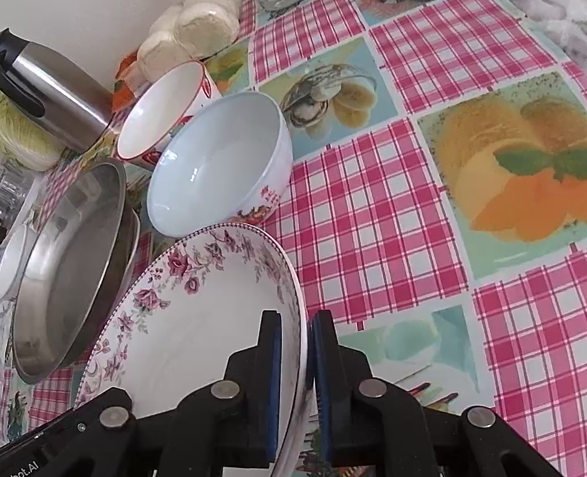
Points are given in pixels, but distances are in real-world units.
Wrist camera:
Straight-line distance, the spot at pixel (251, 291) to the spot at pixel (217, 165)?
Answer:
123 mm
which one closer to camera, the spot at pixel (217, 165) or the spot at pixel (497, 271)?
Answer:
The spot at pixel (497, 271)
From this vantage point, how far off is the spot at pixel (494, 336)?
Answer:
147 mm
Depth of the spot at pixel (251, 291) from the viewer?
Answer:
177 mm
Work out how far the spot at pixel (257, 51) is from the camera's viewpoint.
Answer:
354 mm
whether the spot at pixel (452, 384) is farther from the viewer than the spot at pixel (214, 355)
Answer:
No
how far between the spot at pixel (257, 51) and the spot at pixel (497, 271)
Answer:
330 mm
